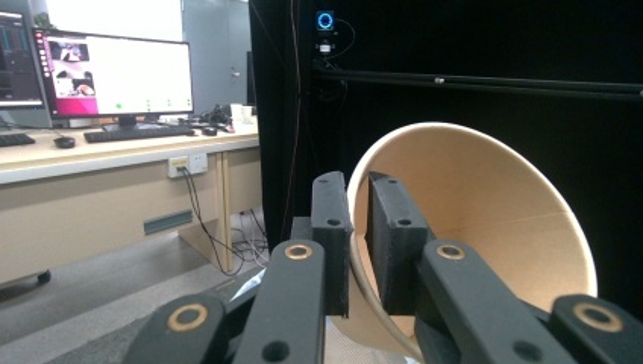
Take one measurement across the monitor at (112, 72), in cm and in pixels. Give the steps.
True size ≈ 35.1 cm
Edges: (108, 115), (116, 37)
Size in the image = √((116 - 108)² + (115 - 37)²) = 78 px
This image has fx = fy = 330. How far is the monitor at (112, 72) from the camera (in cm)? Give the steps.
Depth = focal length · true size / size in the image = 330 · 35.1 / 78 = 148.5 cm
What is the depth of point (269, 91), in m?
1.317
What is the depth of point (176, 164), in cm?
140.8
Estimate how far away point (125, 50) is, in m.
1.489
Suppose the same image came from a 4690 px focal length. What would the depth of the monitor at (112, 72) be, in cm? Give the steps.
Depth = focal length · true size / size in the image = 4690 · 35.1 / 78 = 2110.5 cm
